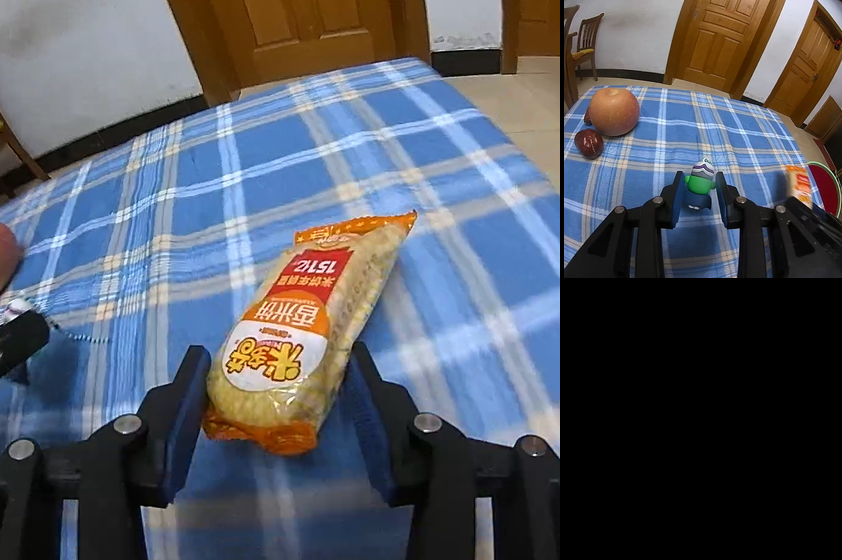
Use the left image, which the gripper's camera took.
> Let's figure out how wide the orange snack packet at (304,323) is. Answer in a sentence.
From the image, the width of the orange snack packet at (304,323) is estimated at 1.4 inches.
